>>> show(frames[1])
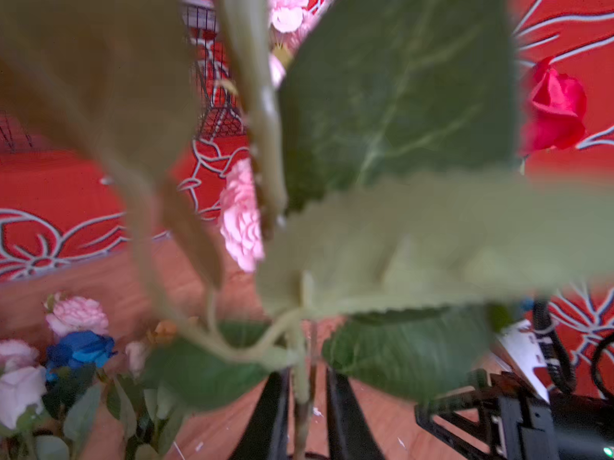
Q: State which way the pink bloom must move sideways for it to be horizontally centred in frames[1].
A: right
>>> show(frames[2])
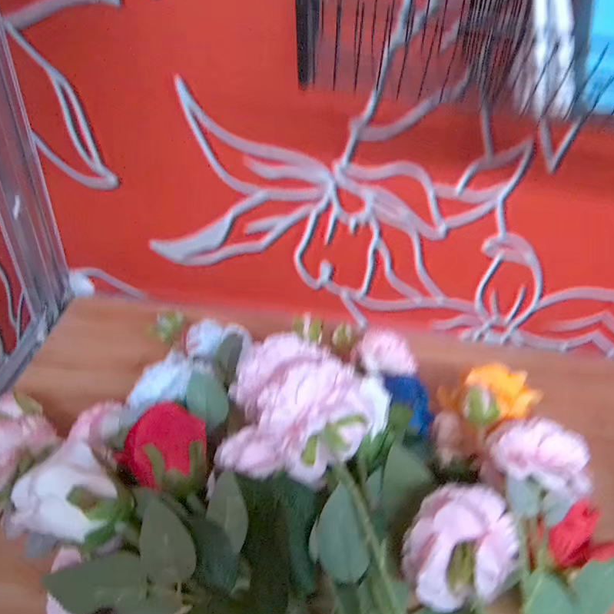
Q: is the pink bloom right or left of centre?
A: right
